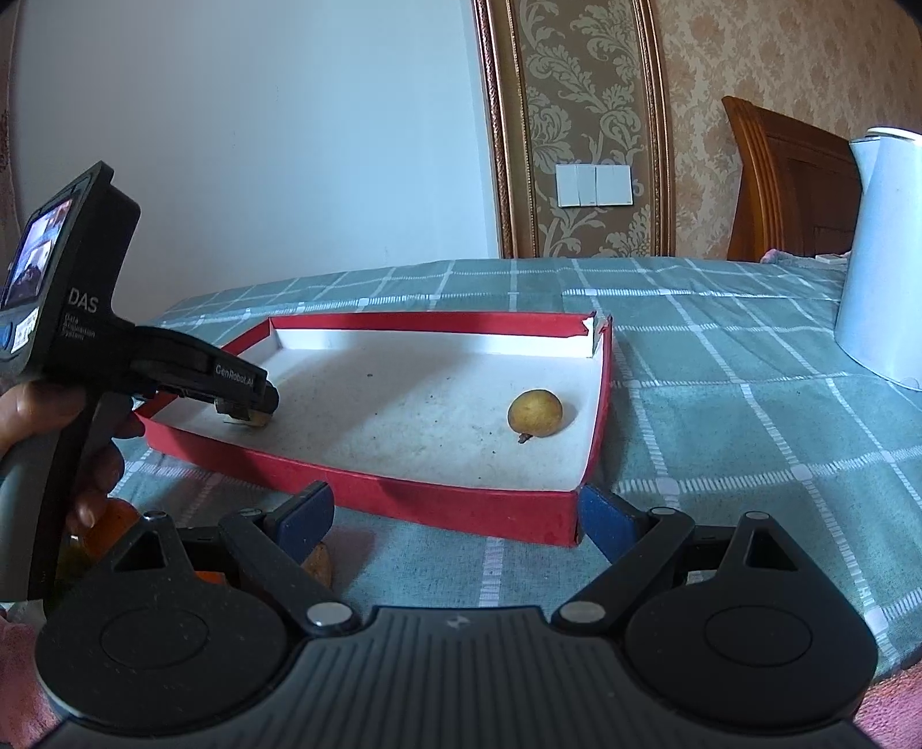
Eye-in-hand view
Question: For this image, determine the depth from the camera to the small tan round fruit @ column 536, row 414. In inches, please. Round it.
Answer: Roughly 9 in.

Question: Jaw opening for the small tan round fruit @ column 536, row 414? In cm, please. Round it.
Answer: Roughly 3 cm.

